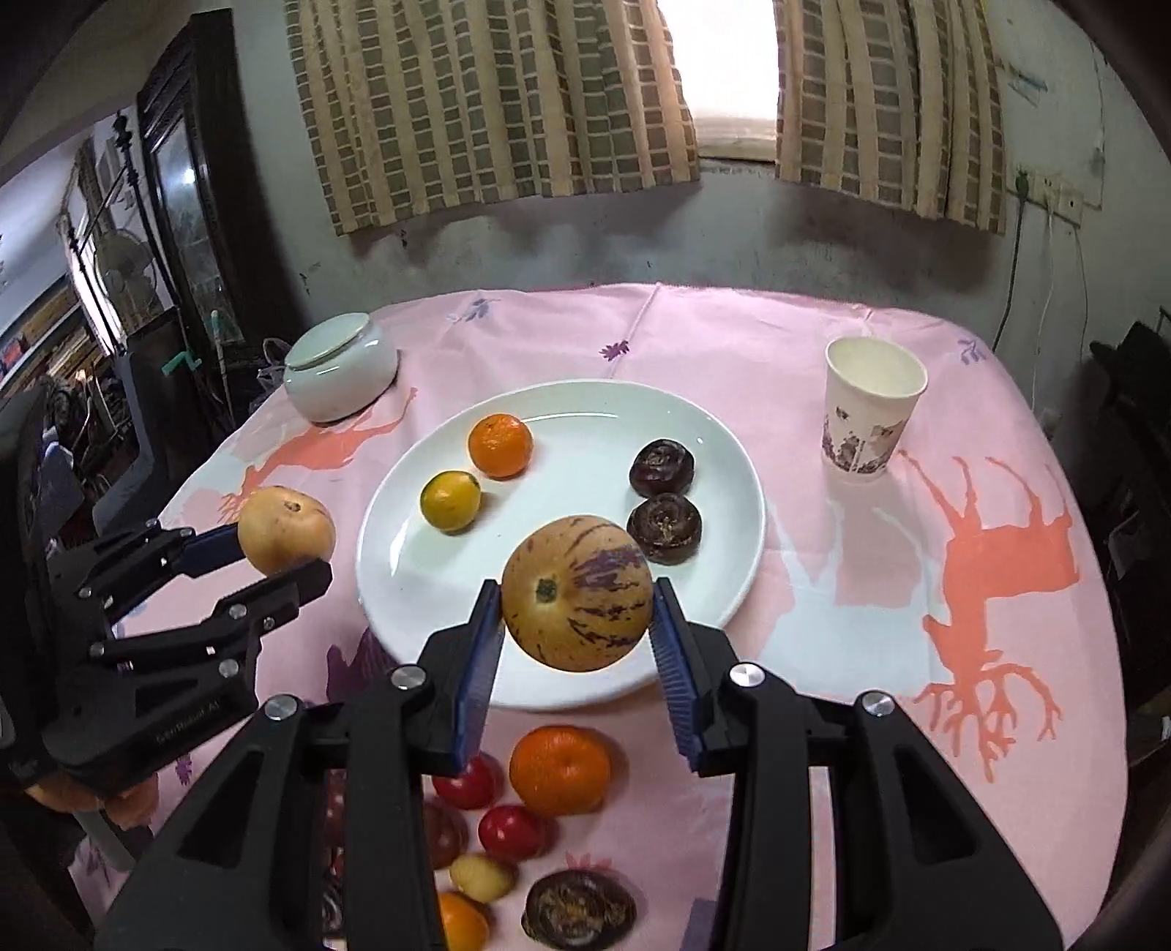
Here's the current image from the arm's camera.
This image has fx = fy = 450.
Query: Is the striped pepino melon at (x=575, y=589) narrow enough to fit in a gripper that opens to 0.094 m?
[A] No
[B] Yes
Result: B
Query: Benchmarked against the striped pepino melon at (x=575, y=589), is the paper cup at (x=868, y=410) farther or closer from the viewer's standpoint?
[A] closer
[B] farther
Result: B
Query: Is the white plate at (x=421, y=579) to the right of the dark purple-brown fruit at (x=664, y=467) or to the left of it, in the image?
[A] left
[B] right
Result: A
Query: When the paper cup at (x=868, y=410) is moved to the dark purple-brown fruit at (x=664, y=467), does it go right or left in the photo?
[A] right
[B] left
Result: B
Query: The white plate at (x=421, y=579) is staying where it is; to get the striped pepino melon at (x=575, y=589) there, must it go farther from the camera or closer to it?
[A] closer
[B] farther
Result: B
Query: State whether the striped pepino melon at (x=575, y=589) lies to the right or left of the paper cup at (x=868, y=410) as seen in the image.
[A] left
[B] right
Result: A
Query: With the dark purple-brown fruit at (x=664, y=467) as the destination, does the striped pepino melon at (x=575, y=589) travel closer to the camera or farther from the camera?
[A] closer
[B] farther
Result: B
